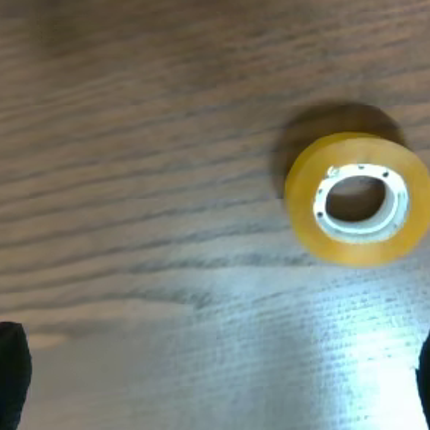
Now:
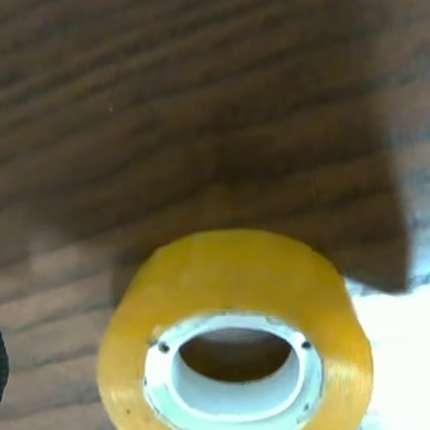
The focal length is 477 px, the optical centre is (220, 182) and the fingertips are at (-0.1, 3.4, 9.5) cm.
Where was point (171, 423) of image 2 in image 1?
[325, 231]
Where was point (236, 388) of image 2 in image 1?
[354, 223]
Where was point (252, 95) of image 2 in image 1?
[384, 60]
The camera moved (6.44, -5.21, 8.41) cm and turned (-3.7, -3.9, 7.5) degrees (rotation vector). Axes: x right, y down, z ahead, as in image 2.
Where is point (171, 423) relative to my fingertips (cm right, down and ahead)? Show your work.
Same point in image 1: (325, 231)
Lens distortion: small
Corrected for the turn = (325, 231) rotated by (3.7, 3.9, -7.5) degrees = (363, 184)
Disparity in y = 184 - 423 = -239 px
Pixels from centre = 184 - 182 = 2 px
Depth = (focal length * move down - pixels from centre * move ahead) / disparity = (477 * (-5.21) - 2 * 8.41) / (-239) = (-2485.17 - 16.82) / (-239) = -2501.99 / (-239) = 10.5 cm
Right of the camera = (x - centre x) * depth / focal length = (171 - 220) * 10.5 / 477 = -1.1 cm
Down from the camera = (y - centre y) * depth / focal length = (423 - 182) * 10.5 / 477 = 5.3 cm
Offset = (right, down, depth) - fingertips = (-1.1, 5.3, 10.5) - (-0.1, 3.4, 9.5) = (-1.0, 1.9, 1.0) cm
Would the fingertips close on that exact spot? no
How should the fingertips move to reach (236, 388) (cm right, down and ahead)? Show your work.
Same point in image 1: (354, 223)
Lens distortion: small
Corrected for the turn = (354, 223) rotated by (3.7, 3.9, -7.5) degrees = (392, 172)
Disparity in y = 172 - 388 = -216 px
Pixels from centre = 172 - 182 = -10 px
Depth = (focal length * move down - pixels from centre * move ahead) / disparity = (477 * (-5.21) - (-10) * 8.41) / (-216) = (-2485.17 - (-84.1)) / (-216) = -2401.07 / (-216) = 11.1 cm
Right of the camera = (x - centre x) * depth / focal length = (236 - 220) * 11.1 / 477 = 0.4 cm
Down from the camera = (y - centre y) * depth / focal length = (388 - 182) * 11.1 / 477 = 4.8 cm
Offset = (right, down, depth) - fingertips = (0.4, 4.8, 11.1) - (-0.1, 3.4, 9.5) = (0.5, 1.4, 1.6) cm
Would the fingertips close on that exact spot? no
